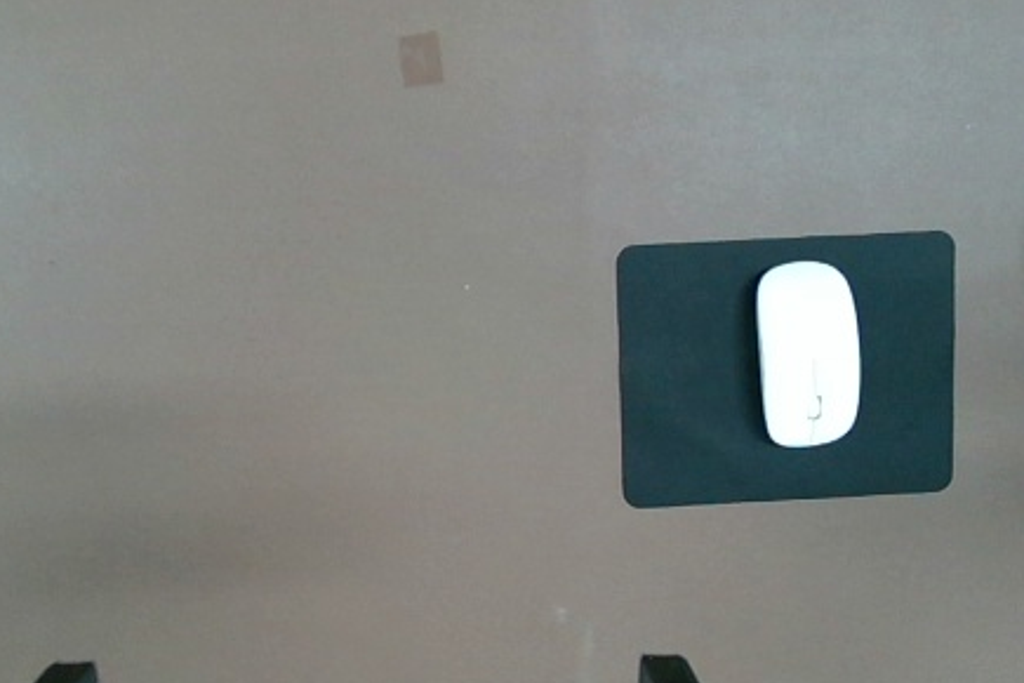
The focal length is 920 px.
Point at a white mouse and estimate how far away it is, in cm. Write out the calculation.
Pixel: (808, 314)
Endpoints: (803, 261), (815, 442)
Size in pixels = √((815 - 803)² + (442 - 261)²) = 181 px
Actual size ≈ 10.8 cm
Depth = focal length × actual size / size in pixels = 920 × 10.8 / 181 = 54.9 cm
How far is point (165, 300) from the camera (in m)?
0.549
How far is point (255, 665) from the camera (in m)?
0.573
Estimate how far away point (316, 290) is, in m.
0.549
